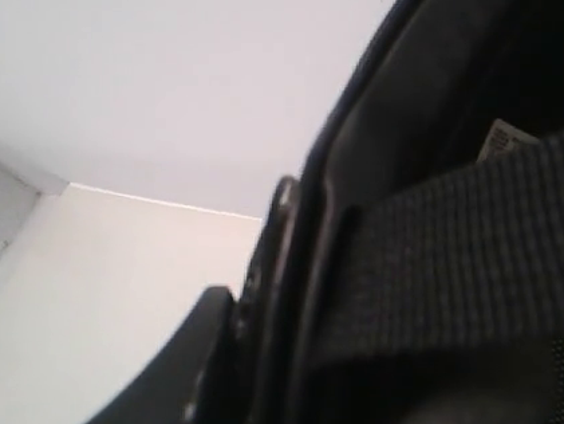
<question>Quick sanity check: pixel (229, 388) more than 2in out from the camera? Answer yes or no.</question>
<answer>Yes.</answer>
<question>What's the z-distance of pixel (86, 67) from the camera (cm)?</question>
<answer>87.9cm.</answer>
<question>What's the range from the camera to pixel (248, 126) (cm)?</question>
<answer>84.1cm.</answer>
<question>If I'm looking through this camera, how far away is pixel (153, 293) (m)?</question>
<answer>1.263m.</answer>
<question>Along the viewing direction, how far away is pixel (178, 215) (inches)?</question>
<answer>51.5in.</answer>
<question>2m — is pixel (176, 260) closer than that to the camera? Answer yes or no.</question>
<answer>Yes.</answer>
